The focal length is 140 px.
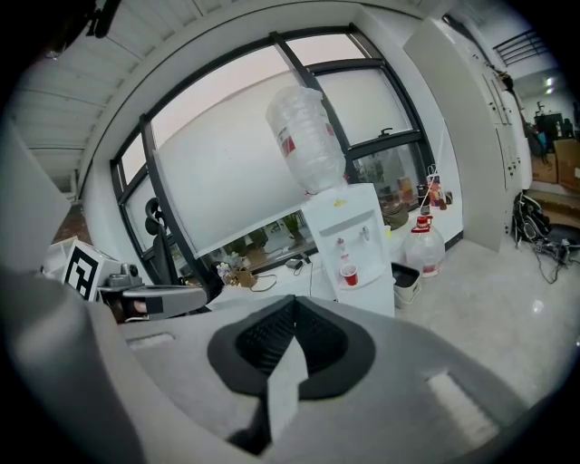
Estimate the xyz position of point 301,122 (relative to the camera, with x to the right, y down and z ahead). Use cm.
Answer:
(3.3, -41.7, 45.4)

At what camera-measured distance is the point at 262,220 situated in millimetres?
1188

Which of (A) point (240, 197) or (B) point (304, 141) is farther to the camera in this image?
(A) point (240, 197)

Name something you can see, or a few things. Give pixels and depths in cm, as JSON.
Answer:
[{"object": "red cup", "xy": [349, 275], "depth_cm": 54.3}]

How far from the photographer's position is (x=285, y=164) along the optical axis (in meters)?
1.070

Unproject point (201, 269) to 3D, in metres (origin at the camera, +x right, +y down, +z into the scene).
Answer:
(-0.959, 0.419, 1.258)

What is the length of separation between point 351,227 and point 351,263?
0.171m

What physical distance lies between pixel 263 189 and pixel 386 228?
1022mm

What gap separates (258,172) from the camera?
3.558ft

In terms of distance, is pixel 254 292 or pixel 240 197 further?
pixel 240 197

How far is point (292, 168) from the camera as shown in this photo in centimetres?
58.1

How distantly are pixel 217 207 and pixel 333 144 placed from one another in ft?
3.600

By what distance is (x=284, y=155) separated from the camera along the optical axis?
0.586 meters

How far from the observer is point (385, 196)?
1244 mm

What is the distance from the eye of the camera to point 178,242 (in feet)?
3.806

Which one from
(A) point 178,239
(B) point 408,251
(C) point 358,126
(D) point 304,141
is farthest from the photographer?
(A) point 178,239

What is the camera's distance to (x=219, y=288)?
1.196 metres

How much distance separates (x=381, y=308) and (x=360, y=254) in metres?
0.390
